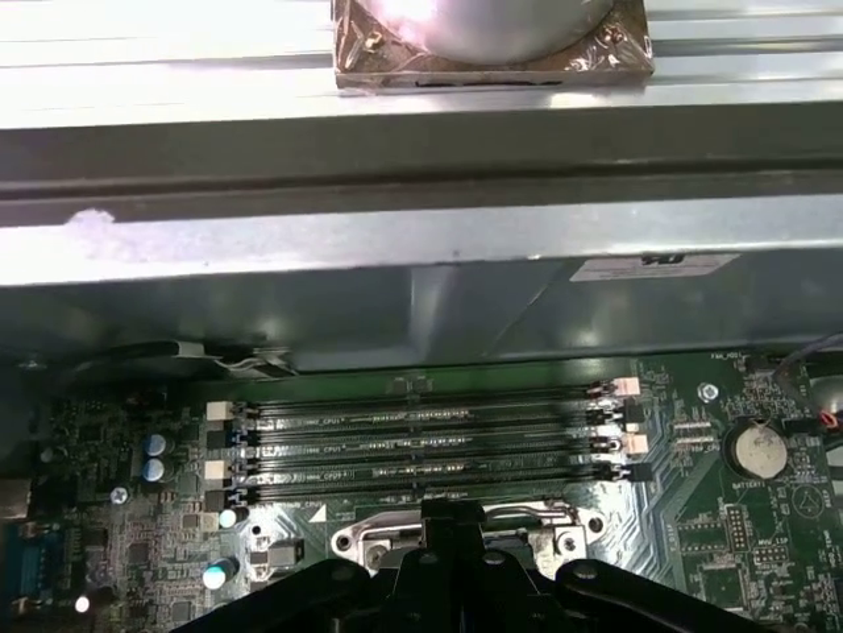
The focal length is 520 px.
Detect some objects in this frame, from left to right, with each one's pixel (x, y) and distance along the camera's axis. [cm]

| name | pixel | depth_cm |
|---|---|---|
| silver capacitor | [52, 454] | 19.3 |
| silver capacitor | [95, 600] | 18.1 |
| silver capacitor | [156, 445] | 19.2 |
| silver capacitor | [156, 470] | 19.0 |
| metal server chassis | [156, 139] | 6.2 |
| silver capacitor | [217, 572] | 18.3 |
| silver capacitor | [228, 518] | 18.7 |
| black memory slot | [394, 437] | 20.1 |
| black memory slot | [402, 421] | 20.3 |
| black memory slot | [420, 485] | 19.8 |
| black memory slot | [451, 468] | 19.9 |
| black memory slot | [526, 397] | 20.6 |
| green motherboard | [702, 479] | 20.3 |

